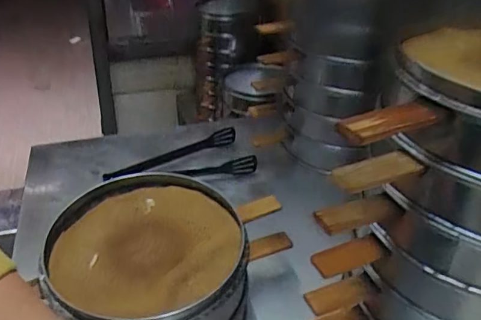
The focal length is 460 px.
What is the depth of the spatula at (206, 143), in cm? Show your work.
Endpoints: (103, 175), (235, 133)
True size ≈ 26.8 cm
Apparent size = √((235 - 103)² + (175 - 133)²) = 139 px
Depth = focal length · true size / apparent size = 460 · 26.8 / 139 = 88.7 cm
